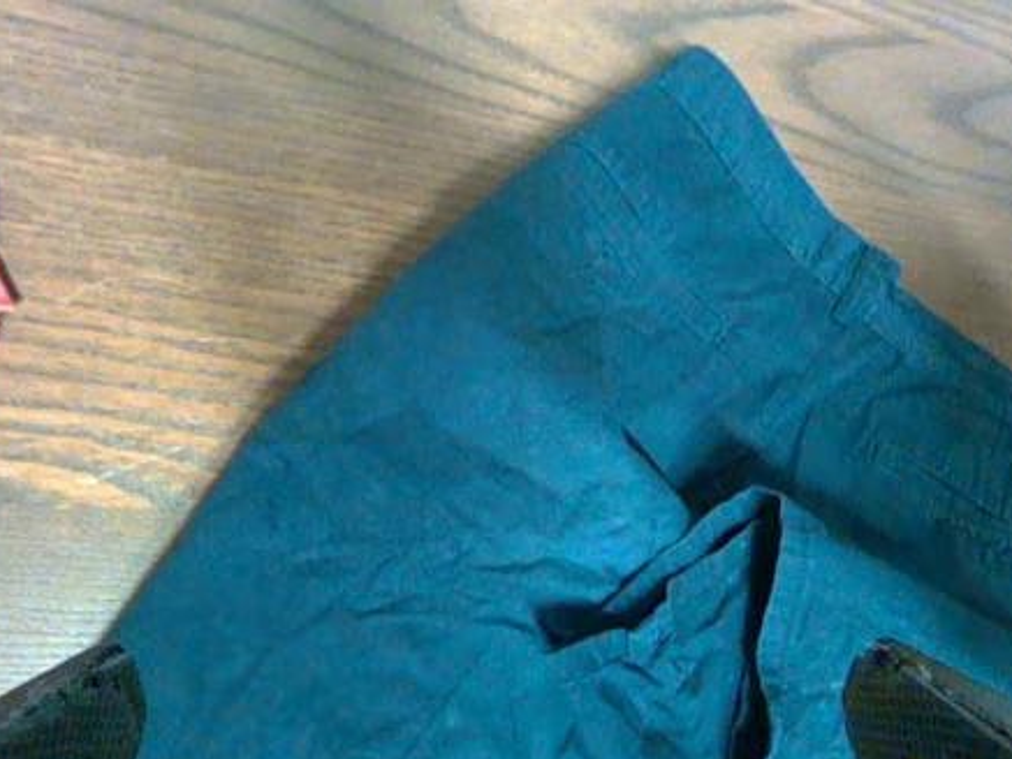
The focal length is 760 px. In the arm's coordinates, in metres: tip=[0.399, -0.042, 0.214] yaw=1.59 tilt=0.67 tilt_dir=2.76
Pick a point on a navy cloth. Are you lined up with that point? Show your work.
Navy cloth: pixel (647, 470)
Where the gripper would land if lowered vertically: (333, 579)
Gap right in the image ≈ 0.122 m
Gap up in the image ≈ 0.045 m
Image right, in the arm's axes = (cos(yaw), sin(yaw)) = (cos(1.59), sin(1.59)) = (-0.019, 1.000)
Image up, in the arm's axes = (-sin(yaw), cos(yaw)) = (-1.000, -0.019)
Move = gap right × image right + gap up × image up = 0.122 × (-0.019, 1.000) + 0.045 × (-1.000, -0.019) = (-0.047, 0.121) m
New position = tip + move = (0.399, -0.042) + (-0.047, 0.121) = (0.352, 0.079) m
Distance to move = √((-0.047)² + 0.121²) = 0.130 m
Lined up (within 0.02 m)? 0.130 ≥ 0.02, so no
